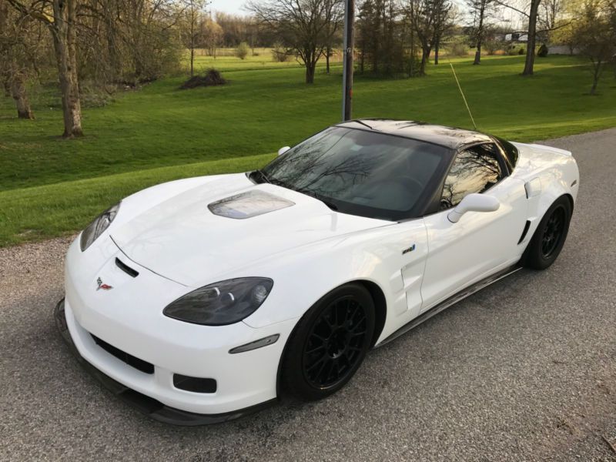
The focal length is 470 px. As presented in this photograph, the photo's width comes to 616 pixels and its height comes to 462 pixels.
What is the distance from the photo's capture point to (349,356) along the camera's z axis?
8.84 feet

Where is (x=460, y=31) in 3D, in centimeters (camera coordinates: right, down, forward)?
(1675, -2192, 5191)

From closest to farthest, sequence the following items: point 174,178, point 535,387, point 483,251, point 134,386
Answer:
point 134,386
point 535,387
point 483,251
point 174,178

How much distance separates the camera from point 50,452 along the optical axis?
2.19m

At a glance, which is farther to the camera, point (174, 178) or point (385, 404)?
point (174, 178)

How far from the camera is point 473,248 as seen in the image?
341 centimetres

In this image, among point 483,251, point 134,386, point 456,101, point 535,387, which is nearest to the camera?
point 134,386

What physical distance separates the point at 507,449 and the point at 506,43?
69.1 meters

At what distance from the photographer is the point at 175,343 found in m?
2.14

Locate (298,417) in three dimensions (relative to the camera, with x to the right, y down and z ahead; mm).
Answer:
(-51, 992, 2504)

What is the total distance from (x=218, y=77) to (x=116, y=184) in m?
39.0

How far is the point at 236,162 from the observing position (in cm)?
1091

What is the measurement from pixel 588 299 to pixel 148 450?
11.8ft

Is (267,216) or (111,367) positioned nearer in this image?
(111,367)

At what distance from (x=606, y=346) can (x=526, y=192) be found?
1300 mm

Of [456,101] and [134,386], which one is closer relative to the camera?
[134,386]

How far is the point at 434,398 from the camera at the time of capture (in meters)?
2.71

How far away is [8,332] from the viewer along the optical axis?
122 inches

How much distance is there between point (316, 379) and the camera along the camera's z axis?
255cm

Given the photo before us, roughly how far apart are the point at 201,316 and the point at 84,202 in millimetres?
5057

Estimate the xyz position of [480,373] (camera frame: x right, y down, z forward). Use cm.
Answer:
(108, 89, 295)

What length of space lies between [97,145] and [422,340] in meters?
20.6

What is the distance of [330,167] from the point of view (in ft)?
11.7
